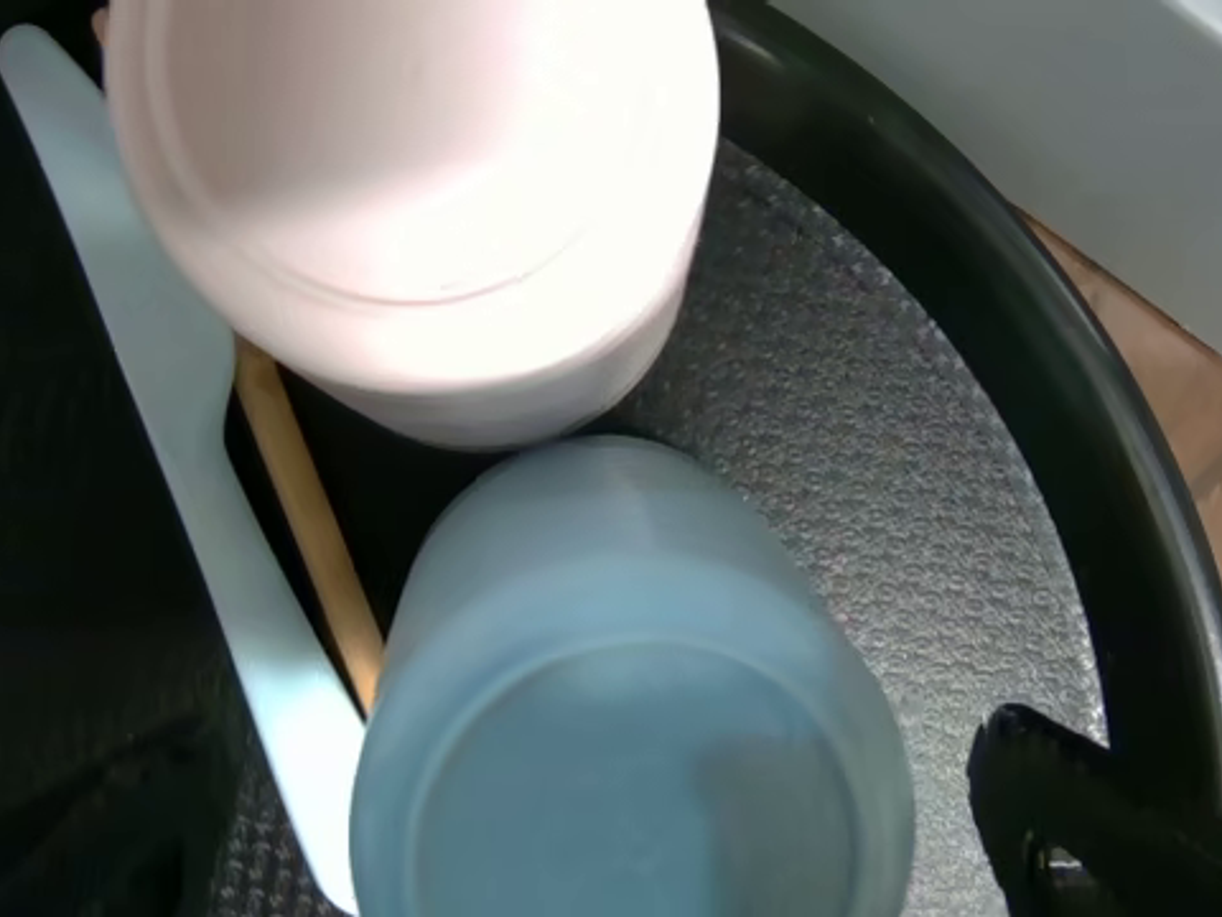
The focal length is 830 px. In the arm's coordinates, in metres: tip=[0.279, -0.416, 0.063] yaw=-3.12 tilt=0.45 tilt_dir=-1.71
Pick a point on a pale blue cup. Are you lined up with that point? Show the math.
Pale blue cup: pixel (635, 762)
Going straight down, the gripper lands at: (596, 752)
Gap right in the picture ≈ 0.003 m
Gap up in the picture ≈ 0.006 m
Picture right, in the arm's axes = (cos(yaw), sin(yaw)) = (cos(-3.12), sin(-3.12)) = (-1.000, -0.022)
Picture up, in the arm's axes = (-sin(yaw), cos(yaw)) = (0.022, -1.000)
Move = gap right · picture right + gap up · picture up = 0.003 · (-1.000, -0.022) + 0.006 · (0.022, -1.000) = (-0.003, -0.006) m
Goal = tip + move = (0.279, -0.416) + (-0.003, -0.006) = (0.276, -0.422) m
Distance to move = √((-0.003)² + (-0.006)²) = 0.007 m
Lined up (within 0.02 m)? 0.007 < 0.02, so yes
